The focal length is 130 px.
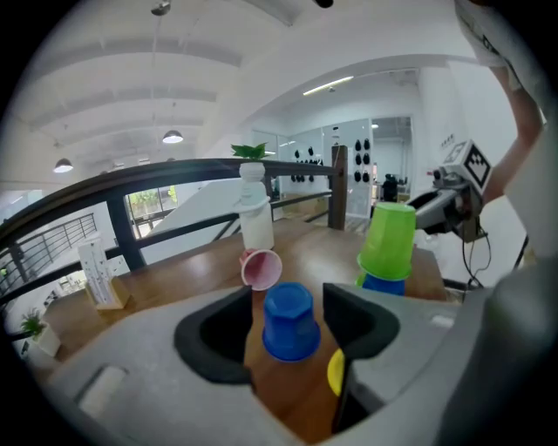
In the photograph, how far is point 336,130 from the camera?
1135 millimetres

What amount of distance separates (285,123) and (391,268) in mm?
4736

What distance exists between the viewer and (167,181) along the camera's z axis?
33.3cm

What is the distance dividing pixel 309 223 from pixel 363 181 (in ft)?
9.992

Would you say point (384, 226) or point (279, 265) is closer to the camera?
point (384, 226)

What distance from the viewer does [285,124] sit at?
3647mm

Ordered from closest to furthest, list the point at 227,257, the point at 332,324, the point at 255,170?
the point at 332,324, the point at 255,170, the point at 227,257

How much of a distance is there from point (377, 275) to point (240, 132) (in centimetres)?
362.7

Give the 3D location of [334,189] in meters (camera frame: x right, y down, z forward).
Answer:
(0.482, -0.312, 1.238)

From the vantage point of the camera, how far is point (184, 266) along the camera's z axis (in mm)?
285

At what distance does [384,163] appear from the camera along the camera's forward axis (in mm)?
3556

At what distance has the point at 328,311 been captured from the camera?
77 mm

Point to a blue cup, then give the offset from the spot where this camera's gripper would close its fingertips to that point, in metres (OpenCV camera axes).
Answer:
[289,321], offset (-0.006, 0.018, -0.031)

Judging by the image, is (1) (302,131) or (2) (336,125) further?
(1) (302,131)

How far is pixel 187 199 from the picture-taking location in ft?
5.059

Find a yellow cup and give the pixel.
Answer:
(336, 373)

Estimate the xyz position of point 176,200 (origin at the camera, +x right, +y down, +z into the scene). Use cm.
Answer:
(-407.9, -76.0, 408.1)

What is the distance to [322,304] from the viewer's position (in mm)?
184

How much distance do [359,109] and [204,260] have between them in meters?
3.843
